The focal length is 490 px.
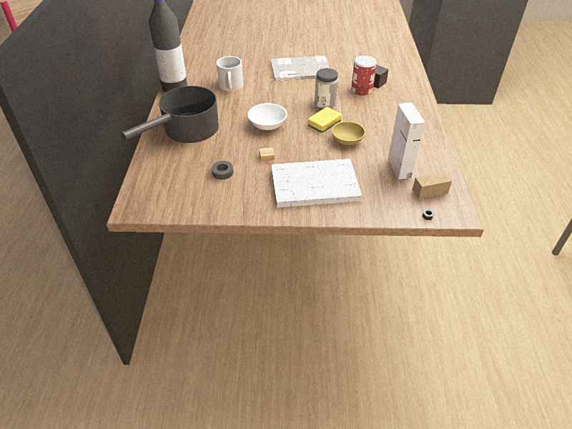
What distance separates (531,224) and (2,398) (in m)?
2.213

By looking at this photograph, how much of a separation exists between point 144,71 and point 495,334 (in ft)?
5.385

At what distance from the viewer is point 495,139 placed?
8.716ft

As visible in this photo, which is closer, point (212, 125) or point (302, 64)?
point (212, 125)

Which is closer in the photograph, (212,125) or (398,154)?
(398,154)

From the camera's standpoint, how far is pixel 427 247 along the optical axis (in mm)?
2104

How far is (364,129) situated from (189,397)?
1.046 metres

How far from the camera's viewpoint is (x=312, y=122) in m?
1.495

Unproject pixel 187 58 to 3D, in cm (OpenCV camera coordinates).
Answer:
(-37.0, -58.8, 182.7)

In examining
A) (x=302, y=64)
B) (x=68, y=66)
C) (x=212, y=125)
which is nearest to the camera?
(x=68, y=66)

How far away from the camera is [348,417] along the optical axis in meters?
1.580

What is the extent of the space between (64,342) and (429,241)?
1.519 meters

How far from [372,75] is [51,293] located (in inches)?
58.05

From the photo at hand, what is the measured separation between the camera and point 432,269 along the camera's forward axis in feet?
6.619

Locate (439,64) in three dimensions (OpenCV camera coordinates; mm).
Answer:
(860, -840, 2725)

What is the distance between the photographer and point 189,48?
1.880 metres

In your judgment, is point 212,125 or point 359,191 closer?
point 359,191

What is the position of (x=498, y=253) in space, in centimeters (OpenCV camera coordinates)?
(91.0, 16.7, 207.9)

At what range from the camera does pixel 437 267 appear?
2026 mm

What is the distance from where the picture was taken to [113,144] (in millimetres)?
1524

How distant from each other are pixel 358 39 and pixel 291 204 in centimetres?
99.9

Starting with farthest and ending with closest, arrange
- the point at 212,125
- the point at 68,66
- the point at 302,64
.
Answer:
the point at 302,64 → the point at 212,125 → the point at 68,66

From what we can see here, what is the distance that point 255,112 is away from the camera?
152.8cm
